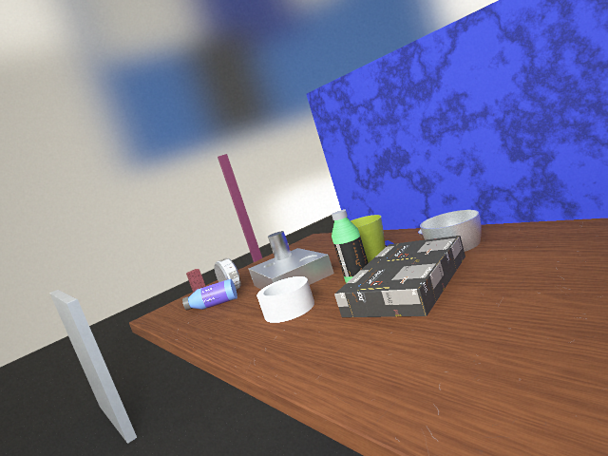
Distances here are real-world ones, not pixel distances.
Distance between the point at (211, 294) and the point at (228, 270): 82 millimetres
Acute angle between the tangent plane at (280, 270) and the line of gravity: 88 degrees
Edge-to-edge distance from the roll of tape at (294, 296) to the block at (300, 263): 38 millimetres
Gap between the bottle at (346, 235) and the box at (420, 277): 27 millimetres
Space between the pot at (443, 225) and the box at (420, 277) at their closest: 13 millimetres
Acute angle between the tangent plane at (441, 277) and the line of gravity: 0 degrees
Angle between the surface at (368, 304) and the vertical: 0 degrees
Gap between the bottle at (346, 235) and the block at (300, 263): 64 millimetres
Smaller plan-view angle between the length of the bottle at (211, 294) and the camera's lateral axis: 4 degrees
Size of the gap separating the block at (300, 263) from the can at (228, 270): 26 millimetres
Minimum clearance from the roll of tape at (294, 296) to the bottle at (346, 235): 82 millimetres
